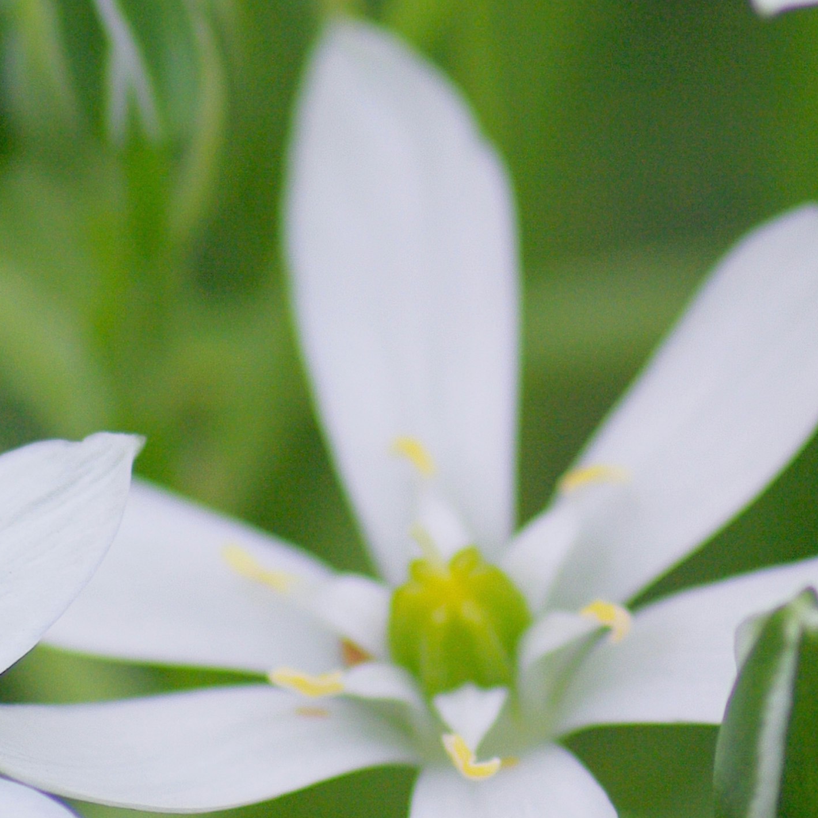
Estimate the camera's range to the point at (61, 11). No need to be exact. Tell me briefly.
Depth: 7 in.
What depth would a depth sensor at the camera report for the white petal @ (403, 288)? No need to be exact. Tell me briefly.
7 in.
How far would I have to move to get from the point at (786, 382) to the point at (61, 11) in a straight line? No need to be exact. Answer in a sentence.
My estimate is 1 in.
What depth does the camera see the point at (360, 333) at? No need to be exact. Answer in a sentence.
I'd say 7 in.
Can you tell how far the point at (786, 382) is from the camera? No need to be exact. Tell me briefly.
Depth: 7 in.
